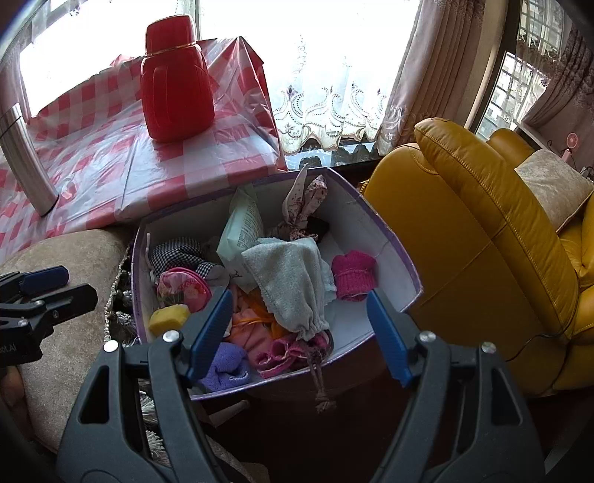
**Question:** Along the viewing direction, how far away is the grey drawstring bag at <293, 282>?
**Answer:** 23.7 cm.

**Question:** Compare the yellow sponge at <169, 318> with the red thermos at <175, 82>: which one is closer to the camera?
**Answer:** The yellow sponge.

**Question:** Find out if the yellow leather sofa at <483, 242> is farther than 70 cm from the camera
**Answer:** Nope.

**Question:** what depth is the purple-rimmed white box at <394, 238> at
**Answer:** 27.9 cm.

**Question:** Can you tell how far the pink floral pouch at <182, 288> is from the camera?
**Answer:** 22.9 cm.

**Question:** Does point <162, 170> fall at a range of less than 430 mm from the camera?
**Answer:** Yep.

